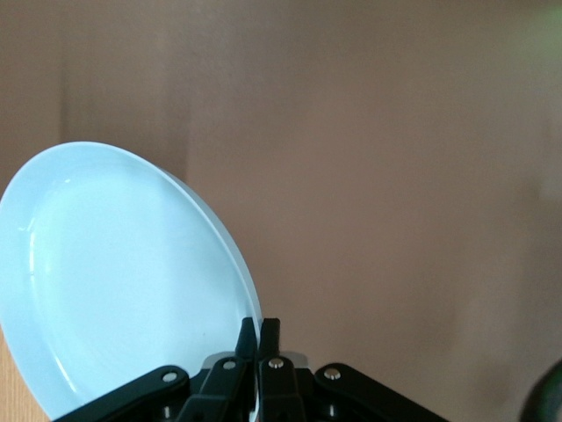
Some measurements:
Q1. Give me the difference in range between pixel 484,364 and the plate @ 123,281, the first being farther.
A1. About 36.3 cm.

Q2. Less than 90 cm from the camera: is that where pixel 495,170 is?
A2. Yes

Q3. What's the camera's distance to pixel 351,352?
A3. Close to 53.3 cm.

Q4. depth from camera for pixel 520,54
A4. About 49.5 cm from the camera.

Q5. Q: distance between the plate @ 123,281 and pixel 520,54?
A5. That's roughly 59.8 cm.

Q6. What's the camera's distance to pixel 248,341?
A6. The camera is 13.7 cm from pixel 248,341.

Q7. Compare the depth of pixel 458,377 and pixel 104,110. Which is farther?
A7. That's pixel 458,377.

